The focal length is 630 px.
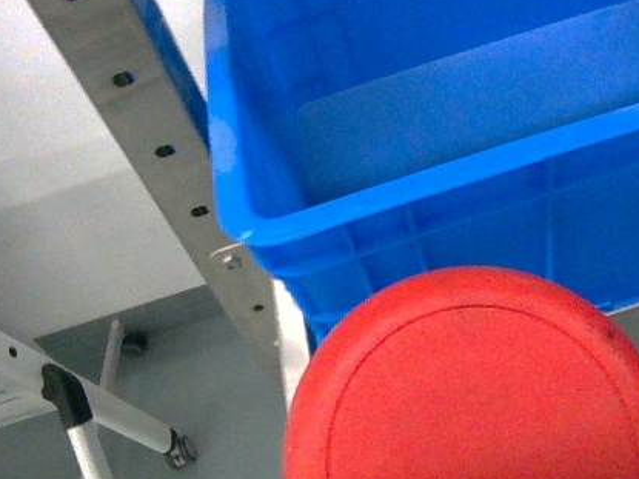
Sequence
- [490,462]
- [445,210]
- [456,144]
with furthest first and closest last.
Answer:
[456,144], [445,210], [490,462]

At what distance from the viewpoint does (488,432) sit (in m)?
0.06

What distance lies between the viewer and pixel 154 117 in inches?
15.14

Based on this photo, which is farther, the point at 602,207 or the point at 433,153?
the point at 433,153

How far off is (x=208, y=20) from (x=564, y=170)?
0.24 meters

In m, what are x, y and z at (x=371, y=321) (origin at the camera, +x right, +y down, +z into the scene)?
(0.005, 0.008, 0.063)

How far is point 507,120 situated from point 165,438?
97.3 cm

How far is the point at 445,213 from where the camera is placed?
0.878ft

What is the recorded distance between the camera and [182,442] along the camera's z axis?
4.113 ft

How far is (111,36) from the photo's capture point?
35.4 centimetres

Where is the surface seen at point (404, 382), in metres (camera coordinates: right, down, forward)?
(0.008, 0.014, 0.060)

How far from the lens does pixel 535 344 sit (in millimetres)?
58

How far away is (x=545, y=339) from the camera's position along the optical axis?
58 mm

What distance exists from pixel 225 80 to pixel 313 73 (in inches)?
9.61

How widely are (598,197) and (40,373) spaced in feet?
2.90

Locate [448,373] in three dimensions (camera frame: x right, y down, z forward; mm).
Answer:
(13, 13, 59)

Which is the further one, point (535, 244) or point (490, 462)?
point (535, 244)

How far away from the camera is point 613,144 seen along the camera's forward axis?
0.25 meters

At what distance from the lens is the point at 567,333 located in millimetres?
58

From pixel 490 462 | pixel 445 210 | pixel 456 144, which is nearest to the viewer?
pixel 490 462

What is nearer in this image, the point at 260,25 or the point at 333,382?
the point at 333,382

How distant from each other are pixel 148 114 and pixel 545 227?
23.7 cm
